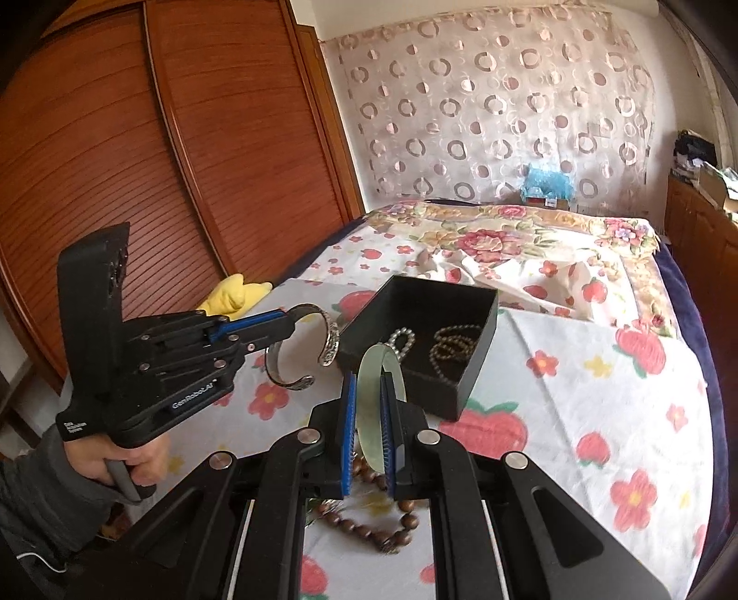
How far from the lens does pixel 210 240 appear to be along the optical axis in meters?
0.82

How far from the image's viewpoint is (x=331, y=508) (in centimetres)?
18.5

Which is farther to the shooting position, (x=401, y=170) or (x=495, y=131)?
(x=401, y=170)

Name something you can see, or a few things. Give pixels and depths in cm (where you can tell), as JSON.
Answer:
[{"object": "pearl bracelet", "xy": [400, 339]}, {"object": "box", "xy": [470, 375], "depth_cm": 22.3}, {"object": "cuff", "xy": [330, 342]}, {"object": "strawberry-print cloth", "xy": [577, 393], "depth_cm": 20.6}, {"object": "wooden wardrobe", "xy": [162, 162], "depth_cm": 62.9}, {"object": "pale green jade bangle", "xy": [376, 369]}]

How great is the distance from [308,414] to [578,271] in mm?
755

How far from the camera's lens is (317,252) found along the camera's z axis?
1.12 m

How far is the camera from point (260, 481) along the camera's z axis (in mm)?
64

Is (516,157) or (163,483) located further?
(516,157)

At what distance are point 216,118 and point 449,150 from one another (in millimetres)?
1569

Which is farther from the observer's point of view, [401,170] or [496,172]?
[401,170]

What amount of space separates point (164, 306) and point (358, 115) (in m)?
1.96

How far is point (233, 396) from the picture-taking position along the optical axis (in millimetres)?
315

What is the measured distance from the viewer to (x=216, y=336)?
0.561ft

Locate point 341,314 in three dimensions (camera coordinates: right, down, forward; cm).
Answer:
(-3.7, 0.4, 39.8)

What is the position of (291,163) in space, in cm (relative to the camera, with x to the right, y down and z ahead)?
(-31.9, -61.9, 105.0)

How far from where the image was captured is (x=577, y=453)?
0.16 m

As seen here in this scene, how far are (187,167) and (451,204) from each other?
1199 mm

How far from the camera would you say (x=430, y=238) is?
114.4 cm
